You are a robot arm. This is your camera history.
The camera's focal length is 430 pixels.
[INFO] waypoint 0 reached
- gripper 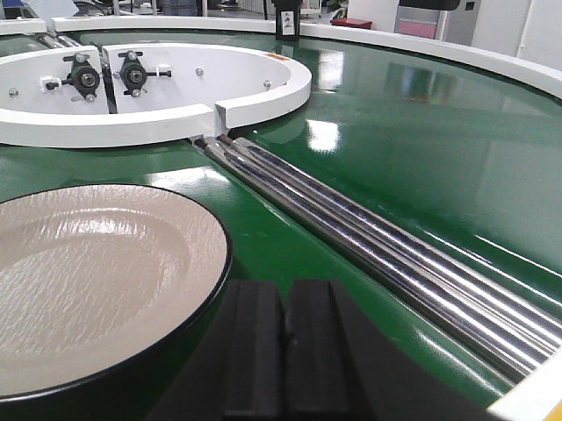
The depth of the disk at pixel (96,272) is 325 millimetres.
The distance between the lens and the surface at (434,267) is 380 millimetres.
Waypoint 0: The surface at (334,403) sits 75 millimetres from the camera.
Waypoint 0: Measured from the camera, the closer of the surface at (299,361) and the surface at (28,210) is the surface at (299,361).
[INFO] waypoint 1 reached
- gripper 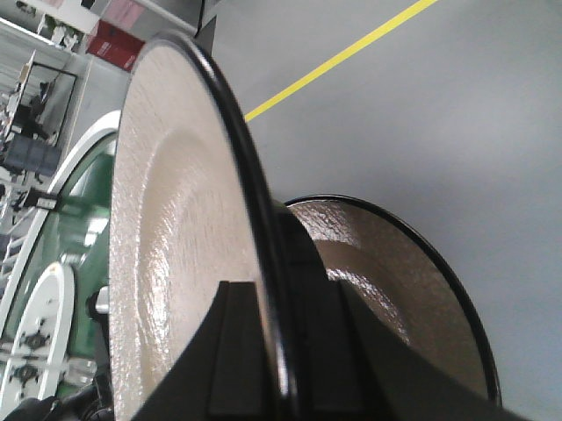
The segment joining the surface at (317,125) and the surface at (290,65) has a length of 496 millimetres.
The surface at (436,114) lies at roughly 1444 millimetres from the camera.
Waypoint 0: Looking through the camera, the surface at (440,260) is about 389 millimetres away.
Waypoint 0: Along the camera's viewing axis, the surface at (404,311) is 334 millimetres out.
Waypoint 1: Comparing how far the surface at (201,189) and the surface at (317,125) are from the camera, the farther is the surface at (317,125).
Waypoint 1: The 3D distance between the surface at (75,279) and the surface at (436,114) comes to 1364 millimetres.
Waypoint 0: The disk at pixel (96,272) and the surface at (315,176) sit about 288 millimetres from each other.
